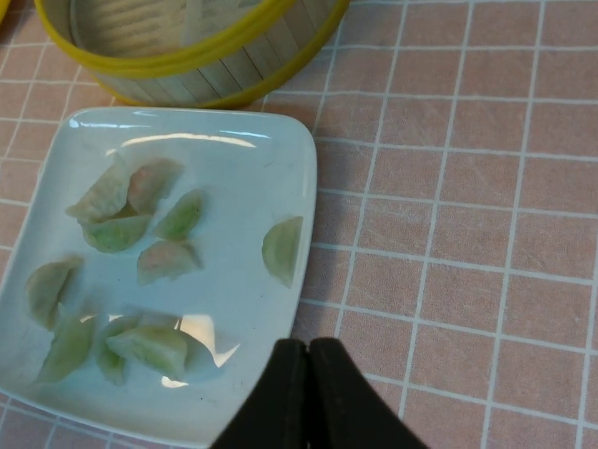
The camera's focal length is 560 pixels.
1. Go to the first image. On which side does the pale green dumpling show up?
Left.
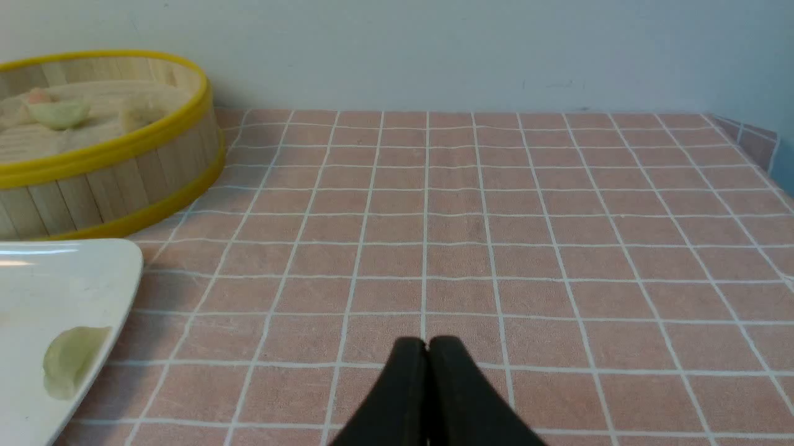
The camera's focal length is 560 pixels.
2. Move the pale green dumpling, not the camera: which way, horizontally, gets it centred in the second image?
Right.
